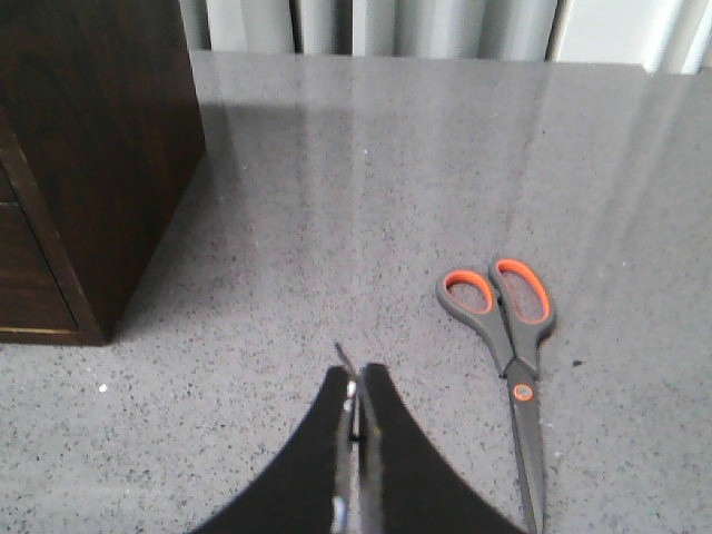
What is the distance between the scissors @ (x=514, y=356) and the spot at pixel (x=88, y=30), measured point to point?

31.3 centimeters

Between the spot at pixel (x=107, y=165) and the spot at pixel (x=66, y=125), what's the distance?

4.9 centimeters

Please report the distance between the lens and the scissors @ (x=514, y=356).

33.9 centimeters

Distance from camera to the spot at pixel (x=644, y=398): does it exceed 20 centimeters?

Yes

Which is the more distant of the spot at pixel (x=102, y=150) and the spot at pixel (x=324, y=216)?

The spot at pixel (x=324, y=216)

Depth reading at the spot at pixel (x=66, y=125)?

29.1 centimeters

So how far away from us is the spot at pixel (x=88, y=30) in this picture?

30.7 centimeters

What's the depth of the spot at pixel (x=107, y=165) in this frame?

33.8 centimeters

